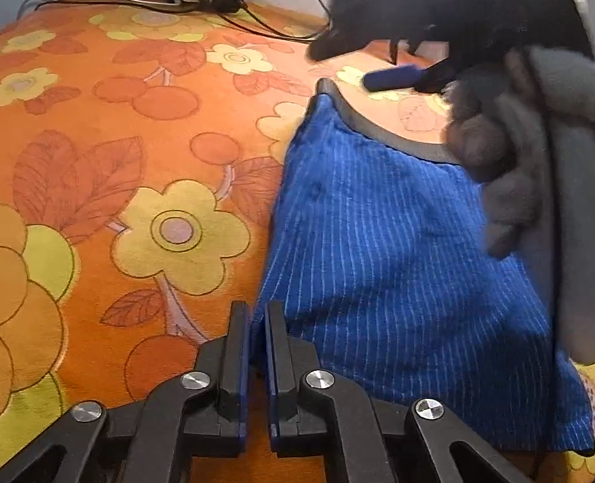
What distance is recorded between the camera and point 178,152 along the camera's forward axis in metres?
0.203

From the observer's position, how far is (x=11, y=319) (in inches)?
4.37

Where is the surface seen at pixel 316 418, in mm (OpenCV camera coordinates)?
(5, 40, 73)

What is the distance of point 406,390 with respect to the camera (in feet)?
0.460

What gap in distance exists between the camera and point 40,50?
24.5cm

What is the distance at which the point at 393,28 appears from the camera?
150 mm

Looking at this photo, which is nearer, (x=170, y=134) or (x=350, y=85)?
(x=170, y=134)

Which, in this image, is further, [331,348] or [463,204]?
[463,204]

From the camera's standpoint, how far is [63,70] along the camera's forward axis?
0.757 feet

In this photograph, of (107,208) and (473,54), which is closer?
(473,54)

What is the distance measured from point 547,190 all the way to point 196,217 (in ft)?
0.535

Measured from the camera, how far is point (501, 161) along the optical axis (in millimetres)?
128

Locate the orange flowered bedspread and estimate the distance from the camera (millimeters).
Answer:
[33, 194], 151 millimeters

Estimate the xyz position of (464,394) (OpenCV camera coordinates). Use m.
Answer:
(0.079, 0.072, 0.141)

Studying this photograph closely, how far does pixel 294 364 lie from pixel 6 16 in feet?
2.683

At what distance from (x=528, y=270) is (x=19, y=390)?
20.7 centimetres

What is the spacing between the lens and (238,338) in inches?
3.85

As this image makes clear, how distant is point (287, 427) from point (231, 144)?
189 millimetres
